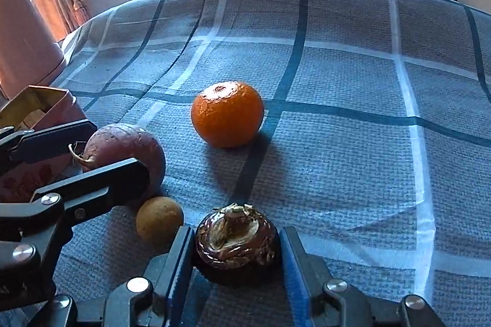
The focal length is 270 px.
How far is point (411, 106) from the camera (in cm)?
17.1
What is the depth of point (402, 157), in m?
0.144
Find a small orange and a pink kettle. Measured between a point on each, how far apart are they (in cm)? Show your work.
Small orange: pixel (228, 110), depth ≈ 15.9 cm
Pink kettle: pixel (21, 53), depth ≈ 31.5 cm
Difference in the image plane ≈ 38.6 cm
Depth difference = 31.5 - 15.9 = 15.6 cm
Straight-line distance = sqrt(difference in the image plane^2 + depth difference^2) = sqrt(38.6^2 + 15.6^2) = 41.6 cm
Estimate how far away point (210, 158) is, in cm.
17.5
